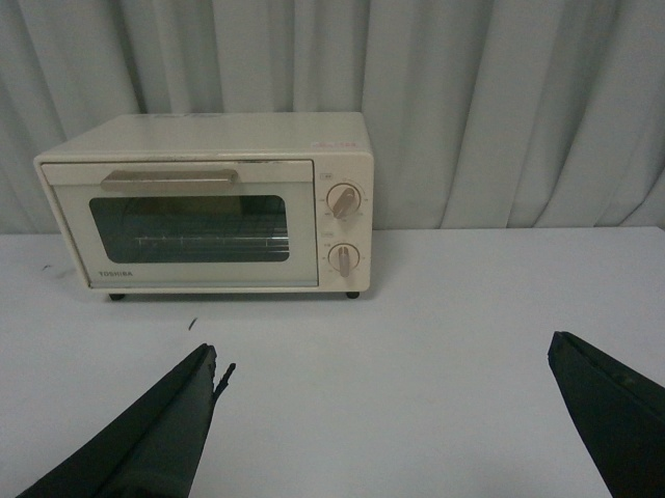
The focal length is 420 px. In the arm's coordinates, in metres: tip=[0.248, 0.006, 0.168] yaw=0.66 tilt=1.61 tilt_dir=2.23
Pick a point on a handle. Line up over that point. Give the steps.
Handle: pixel (121, 181)
Where the gripper would land: below the picture
Error right in the picture: about -0.218 m
Error up in the picture: about 0.312 m
Picture right, in the arm's axes = (cos(yaw), sin(yaw)) = (cos(0.66), sin(0.66)) = (0.790, 0.613)
Picture up, in the arm's axes = (-sin(yaw), cos(yaw)) = (-0.613, 0.790)
Move = error right * picture right + error up * picture up = -0.218 * (0.790, 0.613) + 0.312 * (-0.613, 0.790) = (-0.363, 0.113) m
Target = tip + move = (0.248, 0.006) + (-0.363, 0.113) = (-0.115, 0.119) m
Length of the move = sqrt((-0.363)^2 + 0.113^2) = 0.380 m
Lined up to begin with (within 0.02 m)? 0.380 >= 0.02, so no
